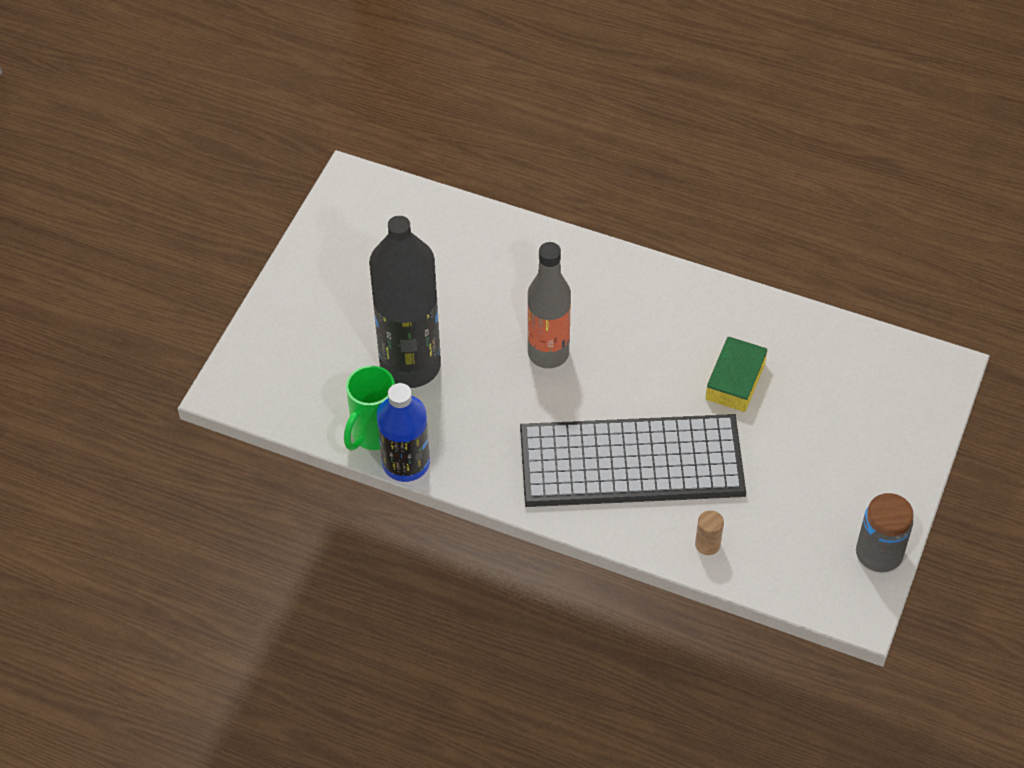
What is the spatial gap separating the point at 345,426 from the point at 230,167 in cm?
147.3

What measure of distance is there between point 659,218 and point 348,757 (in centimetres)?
127.3

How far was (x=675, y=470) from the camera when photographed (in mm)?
2779

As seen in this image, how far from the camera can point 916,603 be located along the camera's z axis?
138.17 inches

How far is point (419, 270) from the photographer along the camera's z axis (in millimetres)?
2688

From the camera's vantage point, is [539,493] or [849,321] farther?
[849,321]

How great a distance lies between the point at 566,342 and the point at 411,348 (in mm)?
225

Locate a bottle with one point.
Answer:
(403, 435)

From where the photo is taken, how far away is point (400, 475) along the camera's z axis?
2.778 metres

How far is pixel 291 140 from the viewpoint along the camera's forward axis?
4.127 meters

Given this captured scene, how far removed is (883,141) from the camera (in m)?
4.115

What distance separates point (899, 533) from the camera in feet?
8.609

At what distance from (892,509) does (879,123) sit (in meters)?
1.679

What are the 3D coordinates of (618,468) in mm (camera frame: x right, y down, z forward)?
(146, 115, 2785)

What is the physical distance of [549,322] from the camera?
9.215ft

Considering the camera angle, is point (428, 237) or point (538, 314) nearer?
point (538, 314)

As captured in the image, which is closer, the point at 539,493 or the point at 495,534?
the point at 539,493

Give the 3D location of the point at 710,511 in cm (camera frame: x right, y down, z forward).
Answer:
(26.2, 16.8, 269.0)
